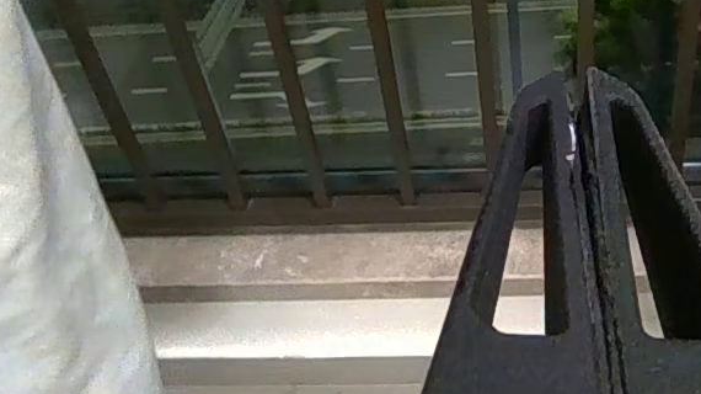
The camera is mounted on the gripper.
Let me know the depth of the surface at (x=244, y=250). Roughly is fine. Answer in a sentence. By my estimate, the surface at (x=244, y=250) is 1.2 meters from the camera.
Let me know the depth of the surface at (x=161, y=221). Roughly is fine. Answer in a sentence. By my estimate, the surface at (x=161, y=221) is 1.2 meters from the camera.
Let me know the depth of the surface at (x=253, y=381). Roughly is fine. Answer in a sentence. By my estimate, the surface at (x=253, y=381) is 1.3 meters from the camera.
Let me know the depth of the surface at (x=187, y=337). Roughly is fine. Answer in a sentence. By my estimate, the surface at (x=187, y=337) is 1.3 meters from the camera.
